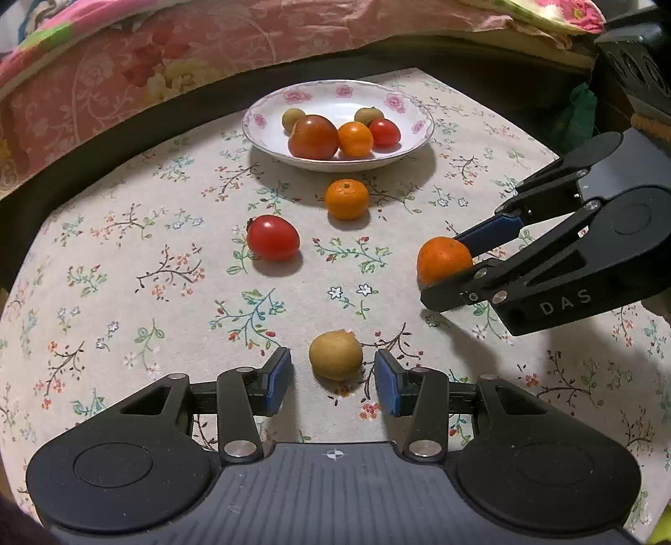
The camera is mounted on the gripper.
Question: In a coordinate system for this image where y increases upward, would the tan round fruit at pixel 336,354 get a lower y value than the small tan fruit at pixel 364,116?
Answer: yes

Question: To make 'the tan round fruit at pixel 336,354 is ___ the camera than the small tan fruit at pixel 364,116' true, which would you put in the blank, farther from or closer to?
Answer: closer to

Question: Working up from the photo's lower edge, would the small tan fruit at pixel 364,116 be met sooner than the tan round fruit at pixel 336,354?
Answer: no

